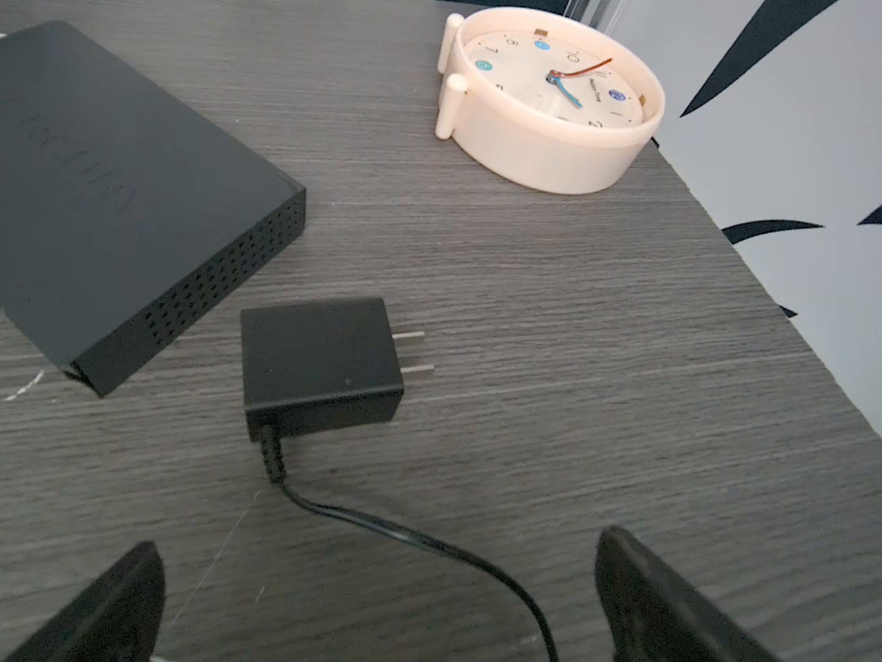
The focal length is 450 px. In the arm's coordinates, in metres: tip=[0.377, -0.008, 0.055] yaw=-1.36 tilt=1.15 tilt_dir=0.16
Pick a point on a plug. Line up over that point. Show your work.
Plug: pixel (324, 371)
Spot straight below the gripper: (359, 585)
Gap right in the picture ≈ -0.014 m
Gap up in the picture ≈ 0.048 m
Picture right, in the arm's axes = (cos(yaw), sin(yaw)) = (cos(-1.36), sin(-1.36)) = (0.209, -0.978)
Picture up, in the arm's axes = (-sin(yaw), cos(yaw)) = (0.978, 0.209)
Move = gap right * picture right + gap up * picture up = -0.014 * (0.209, -0.978) + 0.048 * (0.978, 0.209) = (0.044, 0.024) m
Goal = tip + move = (0.377, -0.008) + (0.044, 0.024) = (0.421, 0.016) m
Distance to move = sqrt(0.044^2 + 0.024^2) = 0.050 m
Lined up to begin with (within 0.02 m)? 0.050 >= 0.02, so no
